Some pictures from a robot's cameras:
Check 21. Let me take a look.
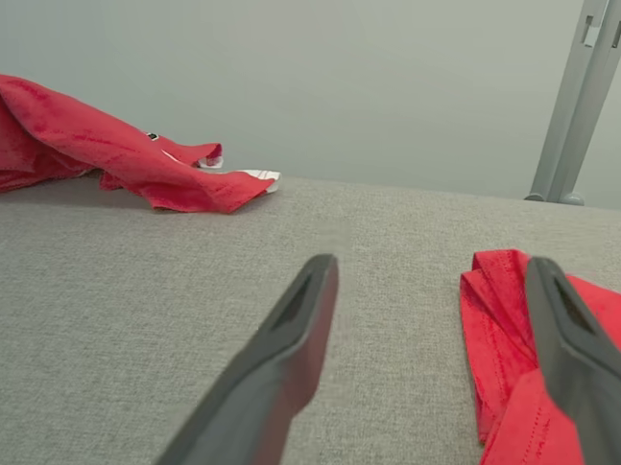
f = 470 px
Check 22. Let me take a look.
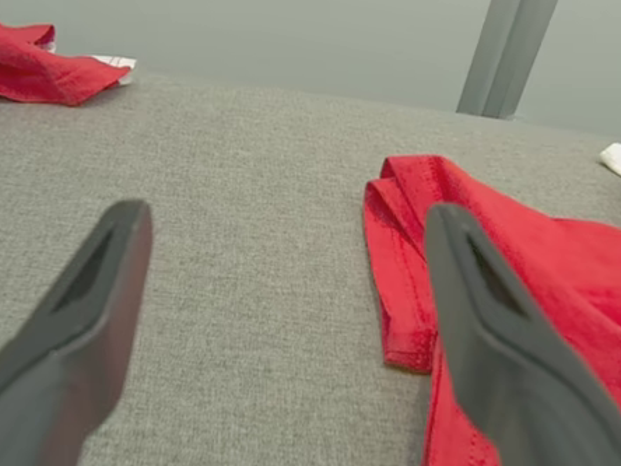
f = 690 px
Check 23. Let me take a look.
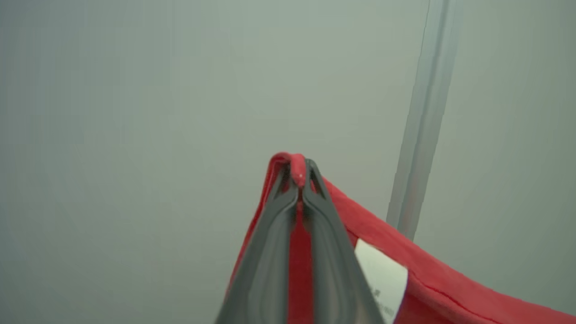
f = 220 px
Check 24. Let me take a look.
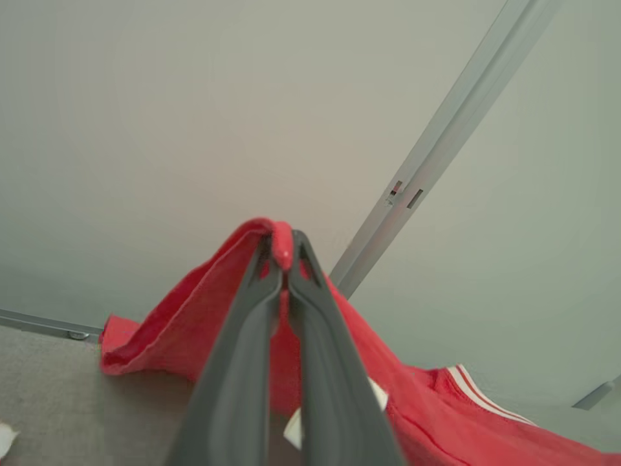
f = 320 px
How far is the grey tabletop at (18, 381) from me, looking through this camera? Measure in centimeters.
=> 16 cm
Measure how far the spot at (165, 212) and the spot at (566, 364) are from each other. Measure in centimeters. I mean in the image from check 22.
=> 25 cm
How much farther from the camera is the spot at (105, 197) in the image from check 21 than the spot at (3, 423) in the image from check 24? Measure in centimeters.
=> 24 cm
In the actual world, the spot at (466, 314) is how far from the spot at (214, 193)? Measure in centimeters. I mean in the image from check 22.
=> 25 cm
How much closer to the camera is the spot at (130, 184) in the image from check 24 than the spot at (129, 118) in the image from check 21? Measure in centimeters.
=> 36 cm
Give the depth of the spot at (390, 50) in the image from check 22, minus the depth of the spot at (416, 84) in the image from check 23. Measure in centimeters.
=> 37 cm
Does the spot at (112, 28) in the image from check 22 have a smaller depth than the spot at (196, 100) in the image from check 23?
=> No
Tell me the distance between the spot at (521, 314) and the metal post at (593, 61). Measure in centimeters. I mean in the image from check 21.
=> 53 cm
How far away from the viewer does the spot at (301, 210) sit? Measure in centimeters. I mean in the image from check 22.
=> 33 cm
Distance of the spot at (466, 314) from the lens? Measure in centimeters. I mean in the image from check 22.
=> 9 cm
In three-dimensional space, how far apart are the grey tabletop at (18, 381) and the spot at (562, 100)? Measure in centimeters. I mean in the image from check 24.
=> 68 cm
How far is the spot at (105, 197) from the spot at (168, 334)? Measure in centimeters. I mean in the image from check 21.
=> 17 cm
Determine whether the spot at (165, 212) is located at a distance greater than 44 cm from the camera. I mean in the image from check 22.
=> No
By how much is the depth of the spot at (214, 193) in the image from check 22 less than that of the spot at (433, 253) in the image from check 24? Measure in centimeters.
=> 24 cm
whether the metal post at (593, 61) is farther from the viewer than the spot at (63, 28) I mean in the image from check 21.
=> No
